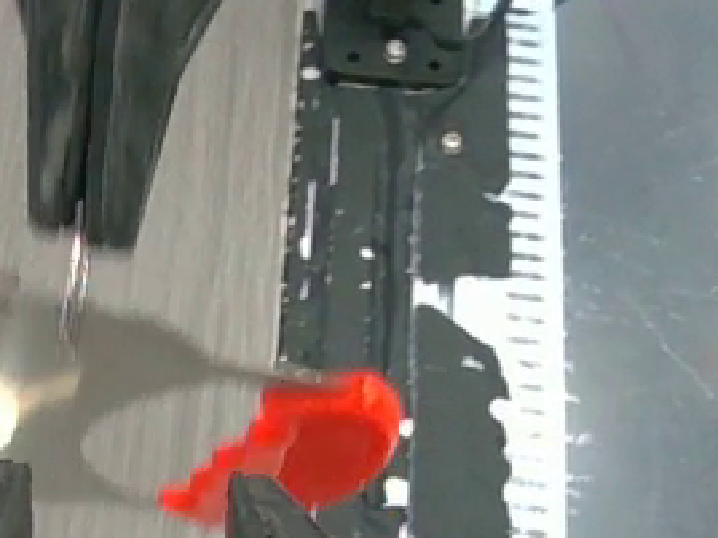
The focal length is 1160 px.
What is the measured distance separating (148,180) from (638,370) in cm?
44.1

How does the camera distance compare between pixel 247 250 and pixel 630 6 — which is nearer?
pixel 247 250

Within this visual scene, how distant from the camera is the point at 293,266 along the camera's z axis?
1.775ft

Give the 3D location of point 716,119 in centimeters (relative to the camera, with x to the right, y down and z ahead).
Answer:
(17.2, -7.3, 61.8)

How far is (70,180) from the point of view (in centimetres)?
13.2

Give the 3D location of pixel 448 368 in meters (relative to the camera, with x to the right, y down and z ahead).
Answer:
(0.038, 0.045, 0.531)

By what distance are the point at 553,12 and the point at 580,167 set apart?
9.2 centimetres

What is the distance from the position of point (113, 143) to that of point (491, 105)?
0.479 meters

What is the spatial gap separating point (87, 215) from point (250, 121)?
0.442 metres

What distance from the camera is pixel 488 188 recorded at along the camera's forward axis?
1.890 ft

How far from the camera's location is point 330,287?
53.9 centimetres

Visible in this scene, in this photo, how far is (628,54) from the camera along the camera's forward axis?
0.626 metres

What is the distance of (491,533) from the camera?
50.2 cm

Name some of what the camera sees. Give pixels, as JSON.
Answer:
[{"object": "keyring", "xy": [4, 384]}]

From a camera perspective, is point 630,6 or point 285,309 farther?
point 630,6

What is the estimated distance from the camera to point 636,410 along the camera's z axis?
0.540 m

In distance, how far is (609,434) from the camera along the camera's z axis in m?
0.532
